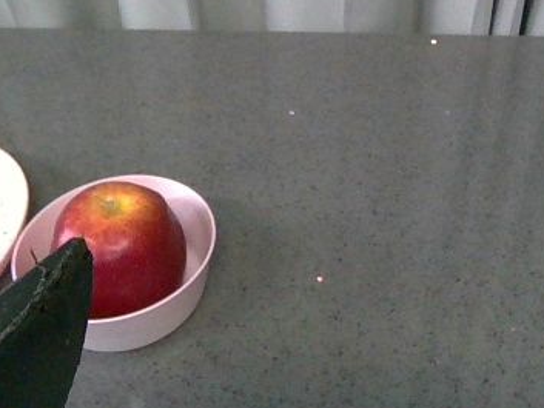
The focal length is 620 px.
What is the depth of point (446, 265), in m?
0.41
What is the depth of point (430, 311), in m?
0.38
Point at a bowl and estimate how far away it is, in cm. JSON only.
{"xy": [134, 330], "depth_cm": 35.0}
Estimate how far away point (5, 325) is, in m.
0.08
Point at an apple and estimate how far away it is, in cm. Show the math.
Position in the image: (125, 219)
Edge pixels: (88, 186), (152, 302)
Span in pixels = √((152 − 88)² + (302 − 186)²) = 132 px
Physical span ≈ 8.0 cm
Depth = focal length × physical span ÷ span in pixels = 620 × 8.0 ÷ 132 = 37.6 cm
